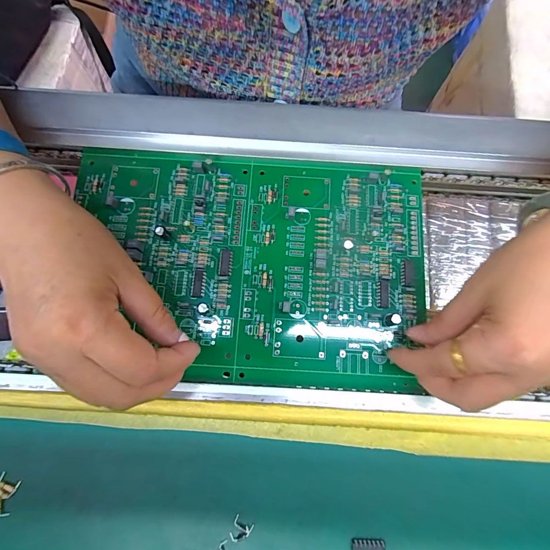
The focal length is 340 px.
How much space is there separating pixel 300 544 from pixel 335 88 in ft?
1.05

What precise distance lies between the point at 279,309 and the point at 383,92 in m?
0.22

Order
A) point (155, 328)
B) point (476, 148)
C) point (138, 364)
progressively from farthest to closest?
point (476, 148) → point (155, 328) → point (138, 364)

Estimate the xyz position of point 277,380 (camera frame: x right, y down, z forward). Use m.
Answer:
(0.002, 0.072, 0.231)

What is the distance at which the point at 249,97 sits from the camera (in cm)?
29.6

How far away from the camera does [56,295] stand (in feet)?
0.50

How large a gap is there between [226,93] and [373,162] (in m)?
0.15

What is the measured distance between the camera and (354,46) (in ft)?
0.77

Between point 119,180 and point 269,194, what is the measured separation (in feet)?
0.38

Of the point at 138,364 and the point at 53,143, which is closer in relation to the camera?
the point at 138,364

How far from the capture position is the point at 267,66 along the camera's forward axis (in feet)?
0.88

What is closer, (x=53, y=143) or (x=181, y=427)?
(x=181, y=427)

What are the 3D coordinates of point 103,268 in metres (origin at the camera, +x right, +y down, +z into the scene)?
(-0.085, -0.003, 0.170)

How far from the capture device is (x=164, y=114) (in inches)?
10.36

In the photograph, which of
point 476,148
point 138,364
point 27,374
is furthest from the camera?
point 476,148

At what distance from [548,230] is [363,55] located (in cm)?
17.0

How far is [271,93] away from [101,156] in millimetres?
149

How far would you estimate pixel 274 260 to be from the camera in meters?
0.25

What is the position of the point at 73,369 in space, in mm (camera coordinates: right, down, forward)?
(-93, 44, 159)

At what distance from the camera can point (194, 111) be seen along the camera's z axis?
25.7 centimetres

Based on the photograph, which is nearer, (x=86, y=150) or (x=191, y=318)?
(x=191, y=318)

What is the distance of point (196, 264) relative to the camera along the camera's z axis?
0.25 metres

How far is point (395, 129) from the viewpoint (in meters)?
0.26
